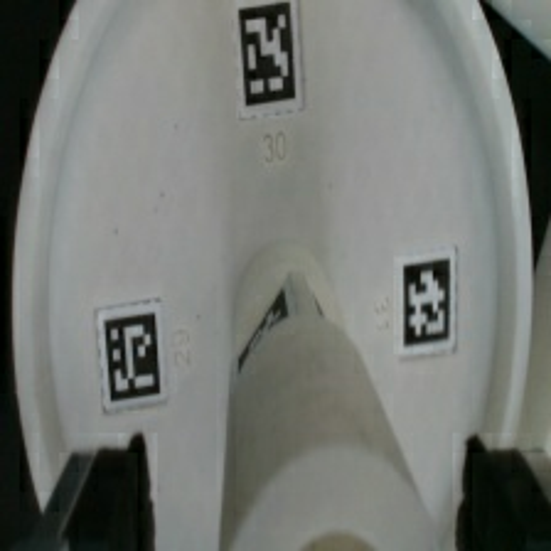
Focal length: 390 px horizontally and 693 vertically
Point to the post, then give the depth in millimeters. 308,407, 75 millimetres
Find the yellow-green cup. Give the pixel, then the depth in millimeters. I can't answer that: there isn't a yellow-green cup in the photo.
Give a pixel on the disc, and its distance along the optical axis in millimeters. 148,173, 152 millimetres
